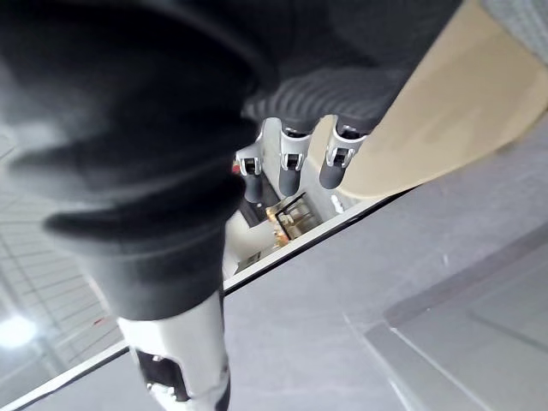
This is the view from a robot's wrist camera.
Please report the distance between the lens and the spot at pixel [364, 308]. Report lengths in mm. Around 314 mm
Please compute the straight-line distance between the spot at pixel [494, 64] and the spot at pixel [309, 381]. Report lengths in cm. Around 36.5 cm
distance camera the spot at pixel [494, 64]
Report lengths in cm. Around 20.3 cm
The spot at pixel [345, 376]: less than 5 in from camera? No
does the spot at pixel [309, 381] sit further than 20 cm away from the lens Yes
